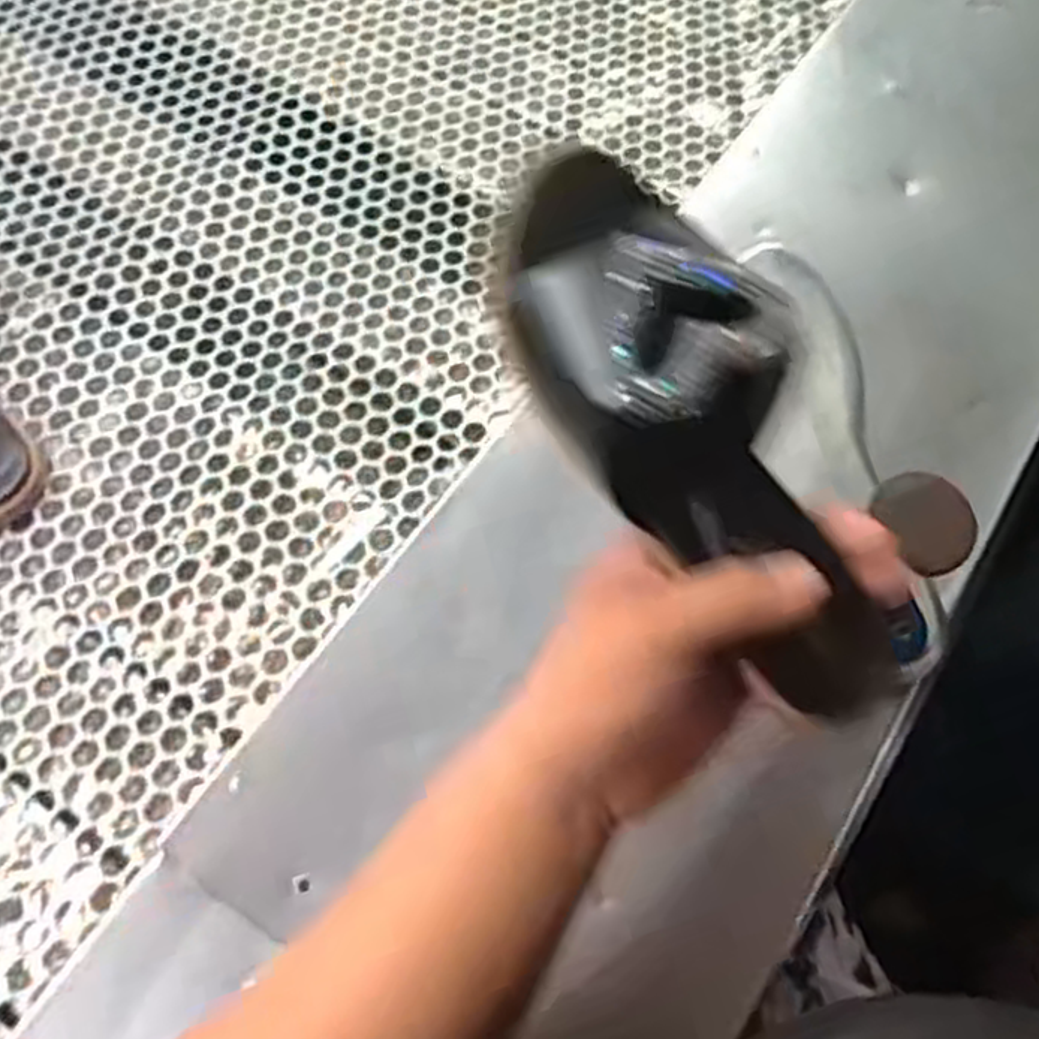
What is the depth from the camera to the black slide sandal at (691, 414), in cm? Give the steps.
Opposite edges: (523, 186), (901, 670)
Physical span across the view ≈ 21.3 cm
Span in pixels = √((901 − 523)² + (670 − 186)²) = 614 px
Focal length ≈ 1110 px
Distance = focal length × physical span ÷ span in pixels = 1110 × 21.3 ÷ 614 = 38.5 cm
